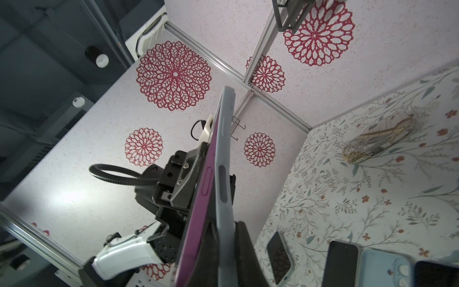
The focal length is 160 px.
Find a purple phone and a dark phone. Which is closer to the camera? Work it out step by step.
Purple phone: pixel (192, 242), depth ~ 8.2 cm
Dark phone: pixel (340, 271), depth ~ 31.0 cm
Depths: 8.2 < 31.0
Closer: purple phone
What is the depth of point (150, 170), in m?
0.281
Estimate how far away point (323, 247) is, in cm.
38.0
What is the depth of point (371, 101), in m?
0.537
